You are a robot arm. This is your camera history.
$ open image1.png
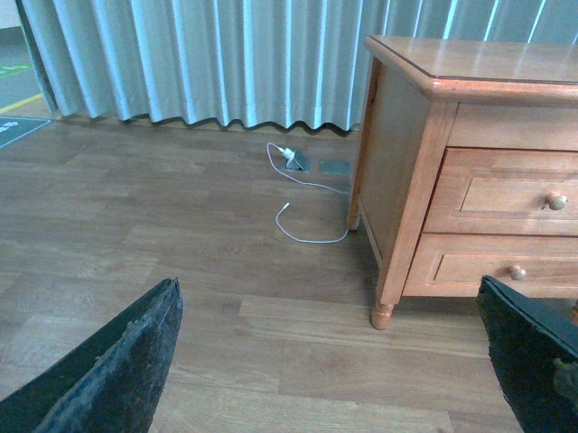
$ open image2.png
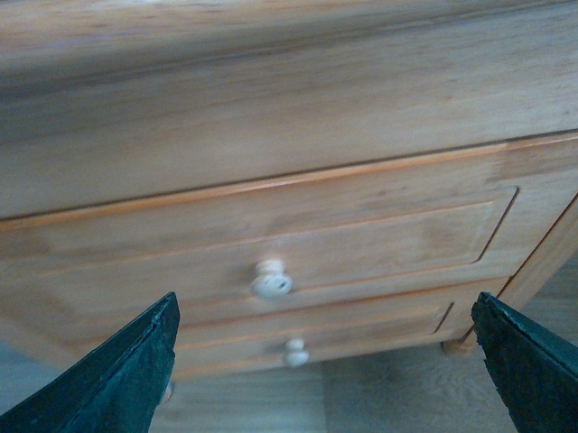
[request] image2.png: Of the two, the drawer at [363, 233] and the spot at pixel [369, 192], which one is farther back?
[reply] drawer at [363, 233]
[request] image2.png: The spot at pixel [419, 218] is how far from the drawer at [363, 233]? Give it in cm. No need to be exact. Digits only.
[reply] 3
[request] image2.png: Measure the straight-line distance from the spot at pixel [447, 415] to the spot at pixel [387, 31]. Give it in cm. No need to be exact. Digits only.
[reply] 48
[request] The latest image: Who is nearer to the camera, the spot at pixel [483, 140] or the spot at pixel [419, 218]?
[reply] spot at pixel [483, 140]
